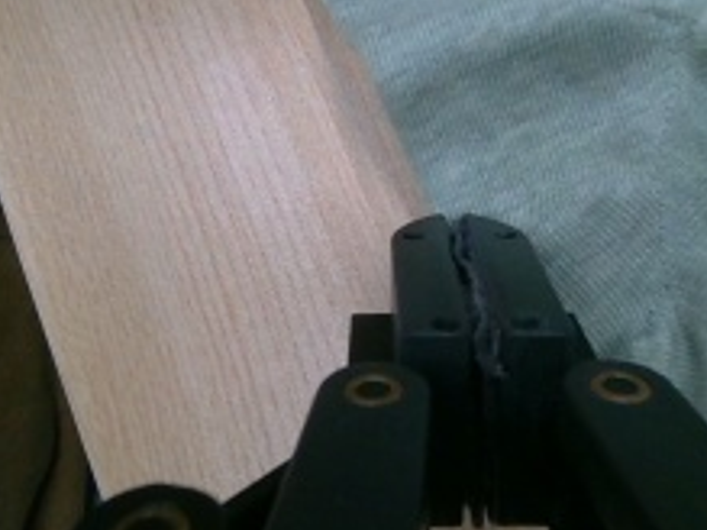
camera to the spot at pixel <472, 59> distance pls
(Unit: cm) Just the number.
10.7
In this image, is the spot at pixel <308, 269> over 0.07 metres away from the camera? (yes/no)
Yes.
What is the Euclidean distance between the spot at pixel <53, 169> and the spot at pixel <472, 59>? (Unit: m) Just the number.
0.079
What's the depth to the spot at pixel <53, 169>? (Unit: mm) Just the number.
131
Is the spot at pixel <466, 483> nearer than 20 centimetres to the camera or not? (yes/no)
Yes.
